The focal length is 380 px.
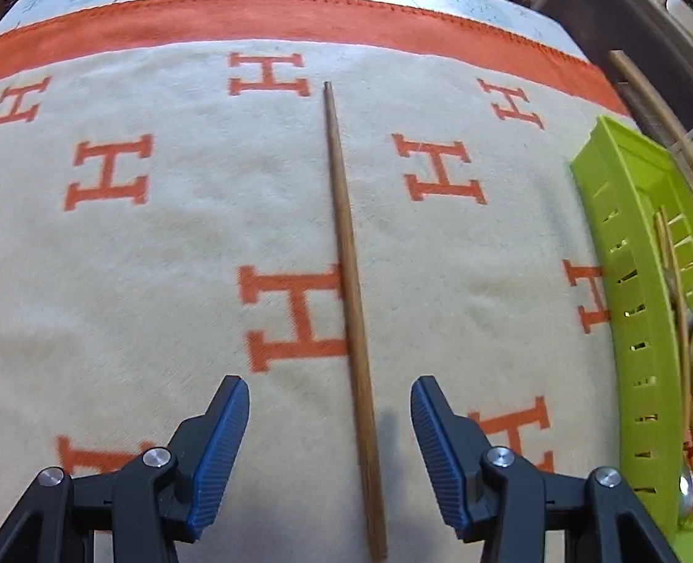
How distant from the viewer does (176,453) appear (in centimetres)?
7.6

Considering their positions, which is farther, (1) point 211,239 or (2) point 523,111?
(2) point 523,111

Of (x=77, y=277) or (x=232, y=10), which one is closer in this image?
(x=77, y=277)

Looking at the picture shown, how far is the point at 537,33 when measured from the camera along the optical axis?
32.4 centimetres

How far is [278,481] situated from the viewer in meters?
0.127

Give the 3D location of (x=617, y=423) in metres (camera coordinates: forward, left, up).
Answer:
(0.166, -0.156, -0.081)

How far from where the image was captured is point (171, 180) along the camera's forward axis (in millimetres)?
160

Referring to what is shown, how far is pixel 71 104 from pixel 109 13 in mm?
115

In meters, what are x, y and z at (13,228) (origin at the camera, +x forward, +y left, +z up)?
(0.133, 0.164, 0.026)

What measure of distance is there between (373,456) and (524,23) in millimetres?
454

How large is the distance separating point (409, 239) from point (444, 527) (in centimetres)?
13.1

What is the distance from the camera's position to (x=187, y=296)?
14.4cm

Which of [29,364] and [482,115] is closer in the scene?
[29,364]

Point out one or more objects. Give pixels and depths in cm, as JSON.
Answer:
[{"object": "tray", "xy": [604, 213], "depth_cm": 19.8}, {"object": "brown wooden chopstick", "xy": [351, 300], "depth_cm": 15.7}]

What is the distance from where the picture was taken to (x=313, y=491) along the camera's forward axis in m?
0.128

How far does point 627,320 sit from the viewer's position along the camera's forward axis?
17.5 cm

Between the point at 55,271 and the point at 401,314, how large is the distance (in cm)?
15.6

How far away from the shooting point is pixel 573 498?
0.064m
